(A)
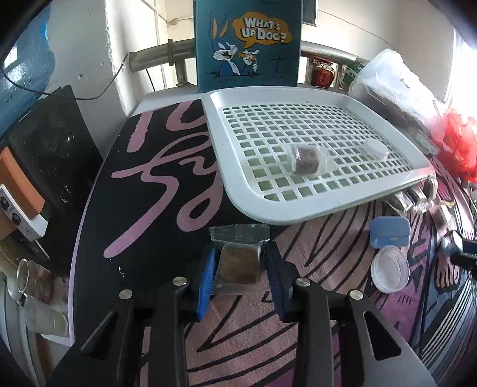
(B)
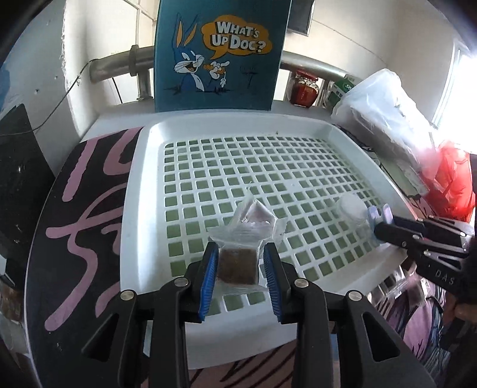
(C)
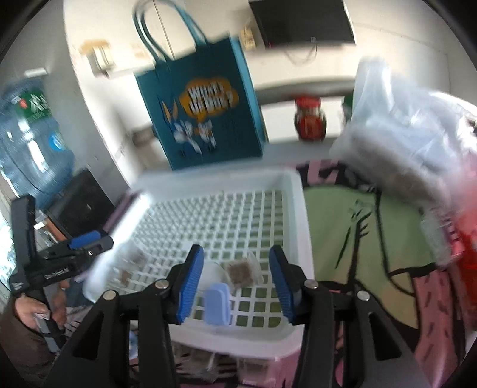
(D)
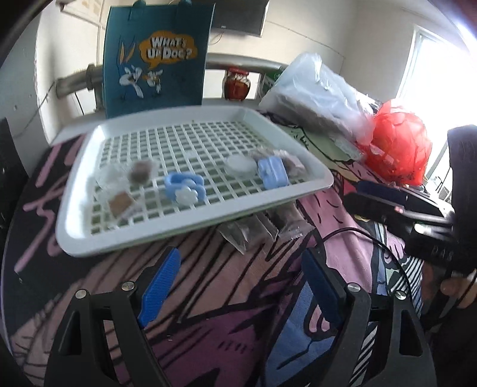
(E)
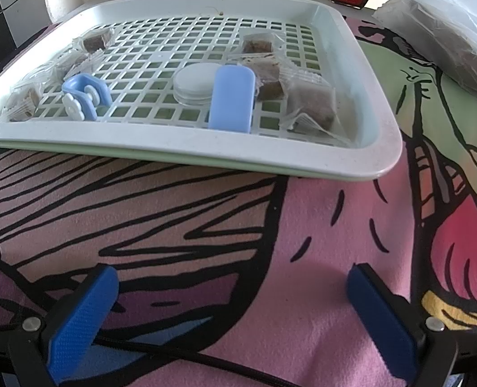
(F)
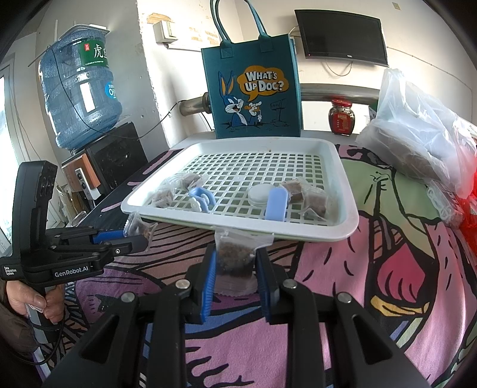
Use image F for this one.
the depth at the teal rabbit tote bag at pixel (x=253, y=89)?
~43.3 centimeters.
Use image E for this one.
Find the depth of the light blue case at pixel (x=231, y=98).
~12.7 centimeters.
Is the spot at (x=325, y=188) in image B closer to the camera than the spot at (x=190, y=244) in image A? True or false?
False.
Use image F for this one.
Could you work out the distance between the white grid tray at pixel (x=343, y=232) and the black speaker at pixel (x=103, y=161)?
~56.4 centimeters.
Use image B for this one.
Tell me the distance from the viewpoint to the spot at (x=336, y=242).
~15.0 centimeters.
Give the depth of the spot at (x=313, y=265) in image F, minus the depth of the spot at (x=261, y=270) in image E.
4.1 centimeters.
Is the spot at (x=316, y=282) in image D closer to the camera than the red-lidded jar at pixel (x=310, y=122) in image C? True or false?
True.
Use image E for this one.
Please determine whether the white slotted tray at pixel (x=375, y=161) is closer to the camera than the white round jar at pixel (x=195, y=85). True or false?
True.
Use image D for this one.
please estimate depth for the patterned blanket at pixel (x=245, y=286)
~14.1 centimeters.
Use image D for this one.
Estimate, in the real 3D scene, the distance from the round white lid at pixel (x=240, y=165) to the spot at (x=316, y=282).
~16.3 centimeters.
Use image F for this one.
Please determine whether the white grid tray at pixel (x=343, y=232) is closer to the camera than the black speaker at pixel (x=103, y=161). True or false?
True.
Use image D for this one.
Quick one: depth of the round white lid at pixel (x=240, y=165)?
~21.8 centimeters.
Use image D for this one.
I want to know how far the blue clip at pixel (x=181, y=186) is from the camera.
~16.3 centimeters.
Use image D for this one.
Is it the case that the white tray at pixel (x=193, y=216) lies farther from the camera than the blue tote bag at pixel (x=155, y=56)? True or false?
False.
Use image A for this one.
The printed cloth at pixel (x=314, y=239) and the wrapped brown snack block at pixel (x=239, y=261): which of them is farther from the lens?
The printed cloth.
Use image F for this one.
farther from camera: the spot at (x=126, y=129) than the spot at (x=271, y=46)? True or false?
True.
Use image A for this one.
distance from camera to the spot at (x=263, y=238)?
~11.6 centimeters.
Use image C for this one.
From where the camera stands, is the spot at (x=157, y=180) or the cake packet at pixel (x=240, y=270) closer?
The cake packet at pixel (x=240, y=270).
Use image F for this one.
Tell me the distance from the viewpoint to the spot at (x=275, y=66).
~37.0 centimeters.
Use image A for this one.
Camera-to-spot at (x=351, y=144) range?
~20.7 centimeters.
